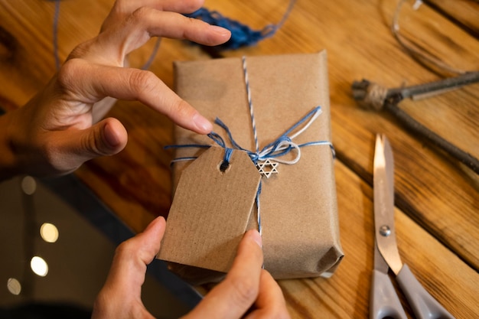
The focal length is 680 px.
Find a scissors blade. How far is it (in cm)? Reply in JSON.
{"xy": [386, 203], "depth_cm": 48.9}
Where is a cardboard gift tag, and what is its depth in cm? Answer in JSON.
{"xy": [211, 210], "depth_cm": 42.5}
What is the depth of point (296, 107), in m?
0.47
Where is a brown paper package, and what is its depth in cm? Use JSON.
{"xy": [281, 191], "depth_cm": 44.6}
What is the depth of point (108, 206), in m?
0.51
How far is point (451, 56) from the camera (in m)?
0.53
